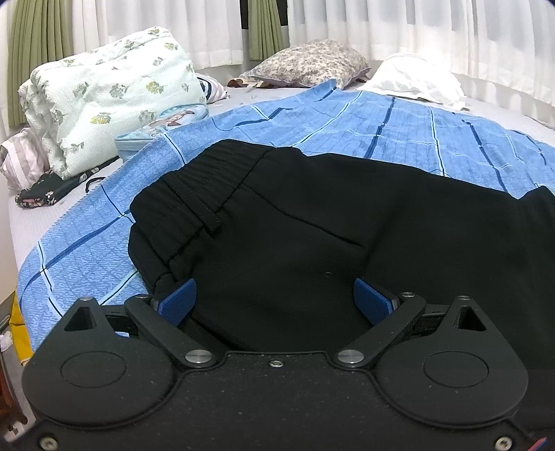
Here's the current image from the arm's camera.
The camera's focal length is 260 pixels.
**Question:** I want the one farther from the camera, the folded floral quilt located at (103, 103) or the patterned pillow located at (308, 68).
**Answer:** The patterned pillow

**Question:** From this vantage point, how far off is the blue checked blanket located at (398, 128)?
**Answer:** Approximately 16.9 in

**Question:** The spot at pixel (85, 283) — depth?
**Answer:** Approximately 6.3 in

**Question:** At what distance from the camera does the black pants located at (312, 222) appear?
**Answer:** Approximately 6.7 in

**Question:** how far apart the black pants located at (312, 222) and the patterned pillow located at (308, 68)
**Answer:** Approximately 39.6 in

**Question:** Estimate the camera's range to the spot at pixel (260, 27).
**Answer:** Approximately 54.5 in

